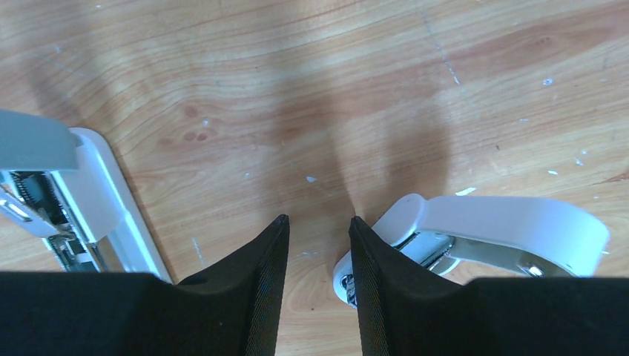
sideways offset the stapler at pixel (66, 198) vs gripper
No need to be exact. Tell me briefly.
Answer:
Approximately 95 millimetres left.
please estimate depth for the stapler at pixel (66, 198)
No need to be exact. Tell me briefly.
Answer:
About 120 millimetres from the camera.
